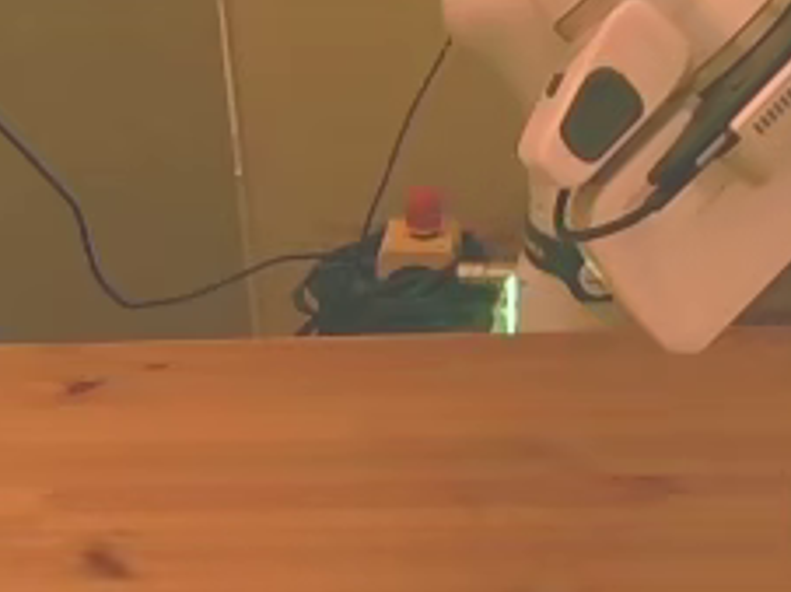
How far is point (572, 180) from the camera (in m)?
0.50
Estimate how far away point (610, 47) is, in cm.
48.2
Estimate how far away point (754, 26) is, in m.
0.49
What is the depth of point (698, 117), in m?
0.50
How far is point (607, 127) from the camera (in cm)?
49.2
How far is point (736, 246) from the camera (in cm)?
51.8
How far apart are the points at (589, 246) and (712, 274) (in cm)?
4.9
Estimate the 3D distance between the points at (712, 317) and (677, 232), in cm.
3.5
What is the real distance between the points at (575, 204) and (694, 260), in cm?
4.9
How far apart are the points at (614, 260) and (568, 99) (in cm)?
6.1
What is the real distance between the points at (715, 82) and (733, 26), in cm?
2.9
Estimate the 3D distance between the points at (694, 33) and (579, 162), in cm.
5.8
